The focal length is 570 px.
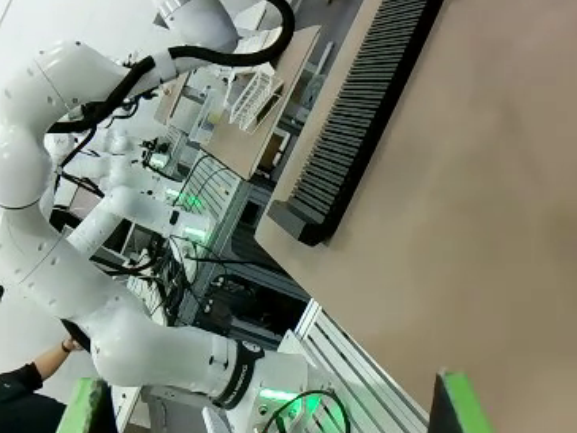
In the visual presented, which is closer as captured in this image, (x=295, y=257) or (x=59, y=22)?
(x=295, y=257)

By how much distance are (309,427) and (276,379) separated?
104 mm

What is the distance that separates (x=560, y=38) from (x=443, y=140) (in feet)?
0.643

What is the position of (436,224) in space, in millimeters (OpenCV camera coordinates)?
(168, 9, 629)

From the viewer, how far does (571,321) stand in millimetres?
412

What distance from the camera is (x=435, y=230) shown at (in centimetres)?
62.6

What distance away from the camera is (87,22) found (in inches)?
180.56

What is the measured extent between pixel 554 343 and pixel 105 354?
2.291 feet

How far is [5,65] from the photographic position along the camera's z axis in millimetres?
4465

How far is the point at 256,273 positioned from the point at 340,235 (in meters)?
1.395

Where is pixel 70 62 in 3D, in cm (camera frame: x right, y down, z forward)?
(-31.8, -22.8, 77.5)

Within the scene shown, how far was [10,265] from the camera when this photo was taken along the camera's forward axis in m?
0.804

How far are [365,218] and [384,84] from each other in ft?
0.691

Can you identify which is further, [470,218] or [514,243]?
[470,218]

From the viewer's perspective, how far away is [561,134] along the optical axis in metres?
0.497

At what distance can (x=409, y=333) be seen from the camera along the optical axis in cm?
59.4

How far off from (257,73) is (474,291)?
193.1cm

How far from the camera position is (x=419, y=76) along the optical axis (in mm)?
793

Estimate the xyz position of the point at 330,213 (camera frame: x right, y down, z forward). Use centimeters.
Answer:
(6.2, -0.5, 83.2)

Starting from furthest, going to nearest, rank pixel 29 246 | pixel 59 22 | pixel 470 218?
pixel 59 22
pixel 29 246
pixel 470 218

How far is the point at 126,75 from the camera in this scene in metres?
0.821

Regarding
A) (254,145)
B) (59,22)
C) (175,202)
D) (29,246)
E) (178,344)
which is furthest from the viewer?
(59,22)

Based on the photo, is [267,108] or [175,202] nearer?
[267,108]
